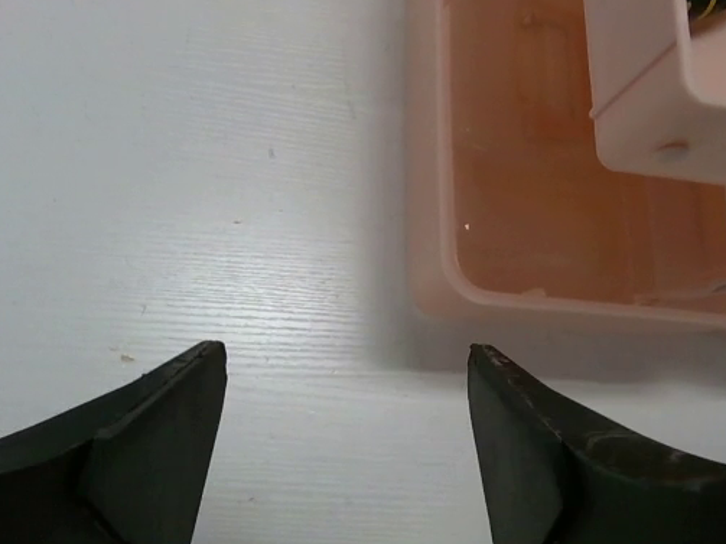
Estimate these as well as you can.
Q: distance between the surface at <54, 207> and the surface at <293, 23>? 198 millimetres
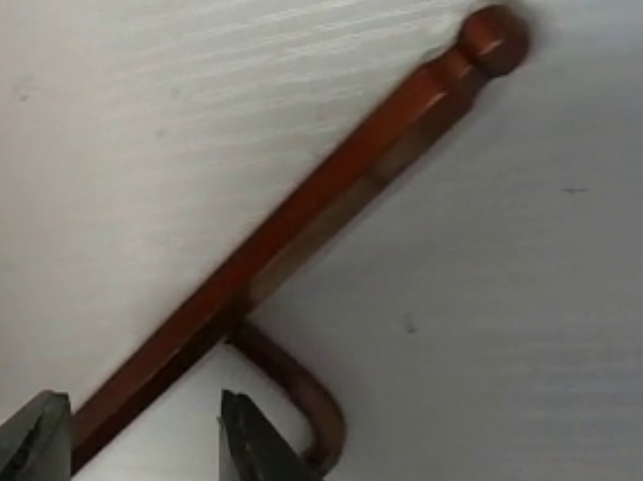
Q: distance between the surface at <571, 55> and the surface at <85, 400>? 119 millimetres
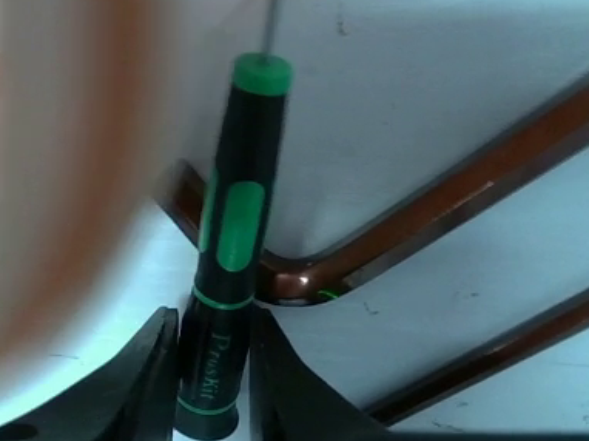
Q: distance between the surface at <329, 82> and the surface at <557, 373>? 84 millimetres
